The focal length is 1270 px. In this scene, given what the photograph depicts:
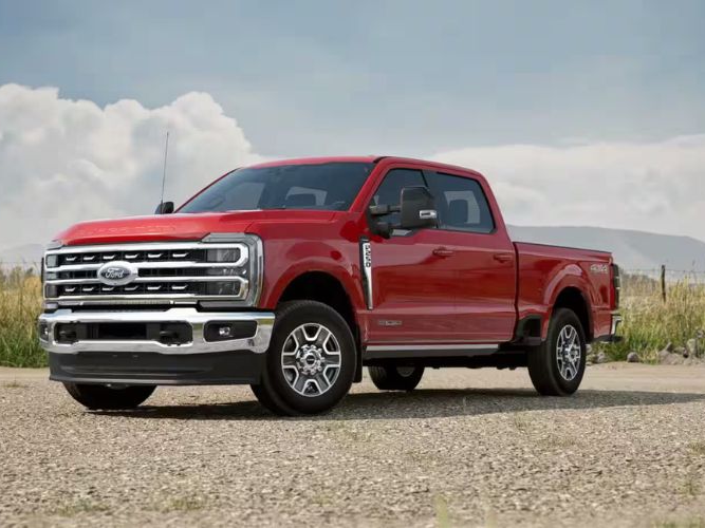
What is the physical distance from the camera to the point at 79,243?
10.2 metres

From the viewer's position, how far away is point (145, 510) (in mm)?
5964

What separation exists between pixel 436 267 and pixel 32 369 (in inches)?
391

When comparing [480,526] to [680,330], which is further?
[680,330]

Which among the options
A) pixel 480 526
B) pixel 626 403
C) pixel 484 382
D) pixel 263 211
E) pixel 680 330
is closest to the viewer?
pixel 480 526

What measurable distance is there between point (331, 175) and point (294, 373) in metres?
2.07

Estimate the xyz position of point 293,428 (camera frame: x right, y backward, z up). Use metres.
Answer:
(-0.42, -9.09, -1.18)

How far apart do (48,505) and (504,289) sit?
6.75 metres

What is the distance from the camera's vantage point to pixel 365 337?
10391 millimetres

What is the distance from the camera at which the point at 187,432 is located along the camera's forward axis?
9.00 metres

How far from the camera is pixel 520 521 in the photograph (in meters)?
5.75

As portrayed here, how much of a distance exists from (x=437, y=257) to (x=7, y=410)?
13.3 feet

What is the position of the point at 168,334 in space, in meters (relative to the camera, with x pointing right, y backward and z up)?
(-1.39, -9.55, -0.53)

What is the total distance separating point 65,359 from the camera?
33.6 feet

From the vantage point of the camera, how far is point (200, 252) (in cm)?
962

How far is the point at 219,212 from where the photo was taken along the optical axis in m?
10.0

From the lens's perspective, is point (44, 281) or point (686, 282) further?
point (686, 282)

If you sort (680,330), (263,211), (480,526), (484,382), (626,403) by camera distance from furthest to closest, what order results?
(680,330)
(484,382)
(626,403)
(263,211)
(480,526)

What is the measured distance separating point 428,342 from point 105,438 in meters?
3.39

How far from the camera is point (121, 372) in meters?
9.80

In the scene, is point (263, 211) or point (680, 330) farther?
point (680, 330)

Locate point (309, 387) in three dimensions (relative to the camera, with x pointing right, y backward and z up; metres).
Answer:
(-0.34, -9.87, -0.96)

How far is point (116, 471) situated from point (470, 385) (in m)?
9.38
